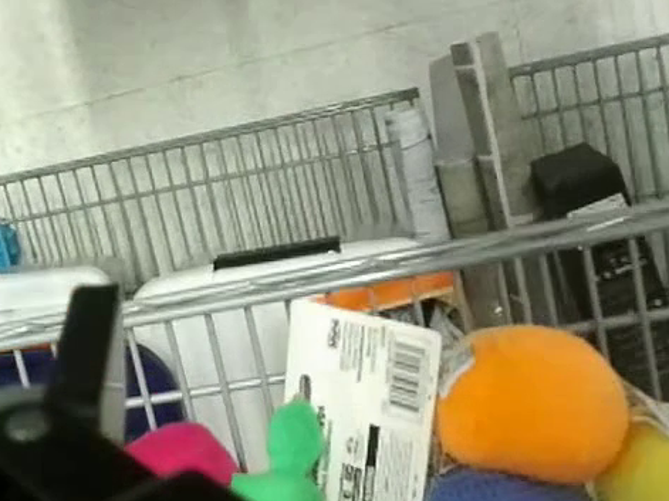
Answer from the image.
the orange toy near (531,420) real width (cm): 7.6
